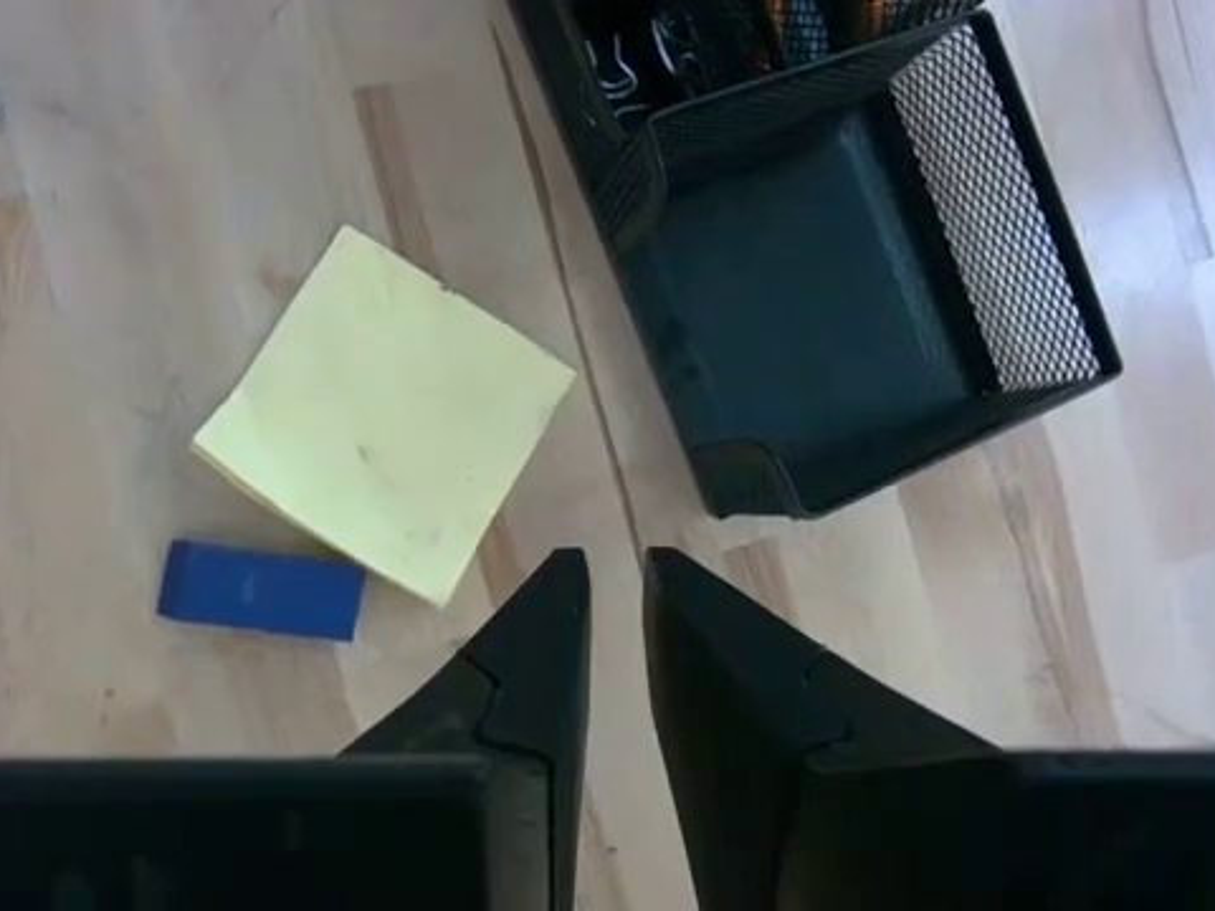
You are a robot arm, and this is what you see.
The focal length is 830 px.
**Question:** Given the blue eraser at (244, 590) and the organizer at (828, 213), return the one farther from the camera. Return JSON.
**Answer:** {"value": "organizer"}

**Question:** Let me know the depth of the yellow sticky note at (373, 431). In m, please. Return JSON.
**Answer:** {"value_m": 0.222}

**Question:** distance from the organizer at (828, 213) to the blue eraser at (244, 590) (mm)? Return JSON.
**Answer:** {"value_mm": 202}

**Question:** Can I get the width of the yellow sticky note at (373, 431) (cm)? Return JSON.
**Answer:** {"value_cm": 7.6}

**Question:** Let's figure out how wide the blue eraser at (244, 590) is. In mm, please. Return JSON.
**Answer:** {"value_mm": 19}

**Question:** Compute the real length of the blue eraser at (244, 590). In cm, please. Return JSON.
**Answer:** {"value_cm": 4.8}

